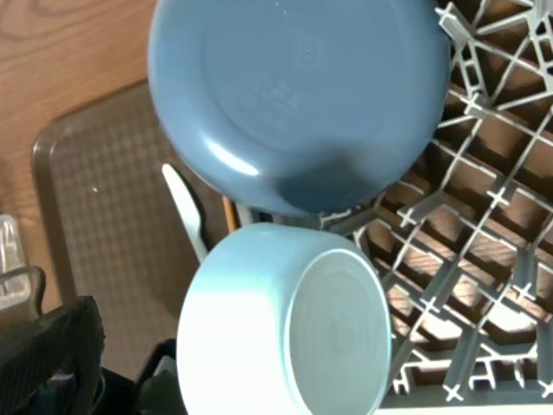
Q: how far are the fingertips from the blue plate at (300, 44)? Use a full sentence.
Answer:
The gap between the jaw tips and the blue plate is about 0.191m.
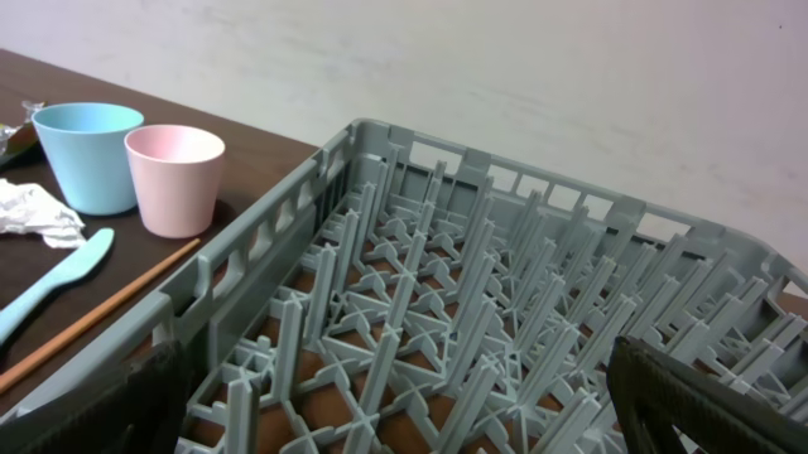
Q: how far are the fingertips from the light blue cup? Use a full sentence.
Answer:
The gap between the jaw tips and the light blue cup is about 0.359m.
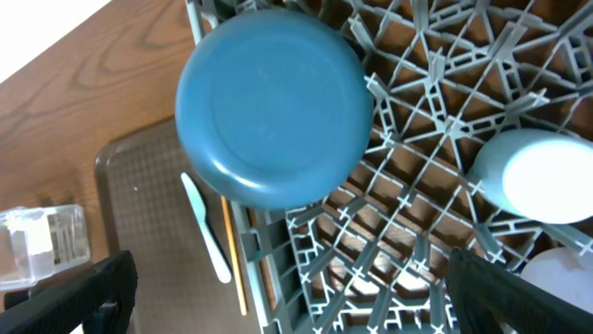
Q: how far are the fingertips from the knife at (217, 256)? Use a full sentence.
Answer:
The gap between the jaw tips and the knife is about 0.369m.
